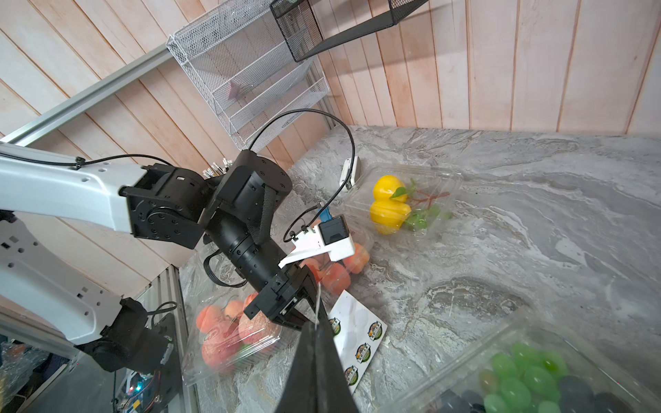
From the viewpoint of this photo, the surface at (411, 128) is 24.2 in away.
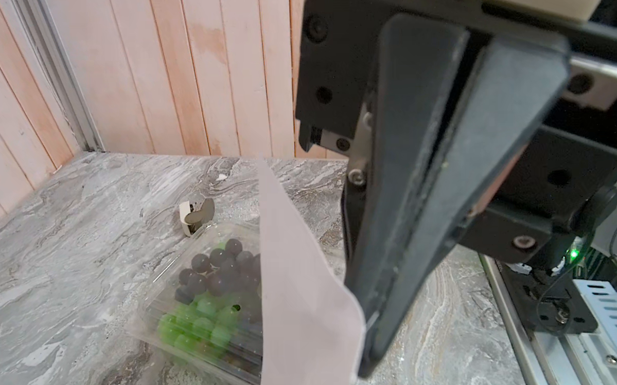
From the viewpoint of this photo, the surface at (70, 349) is 13.1 in away.
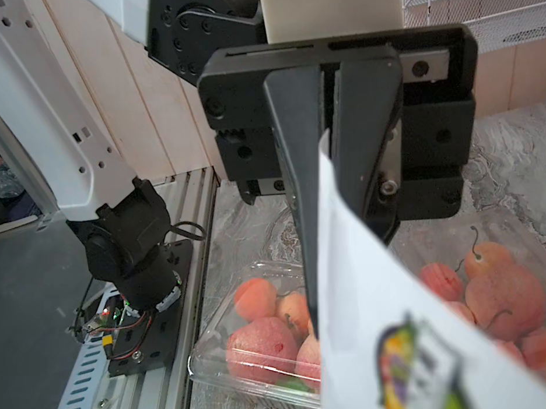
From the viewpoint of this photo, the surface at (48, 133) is 14.7 in away.
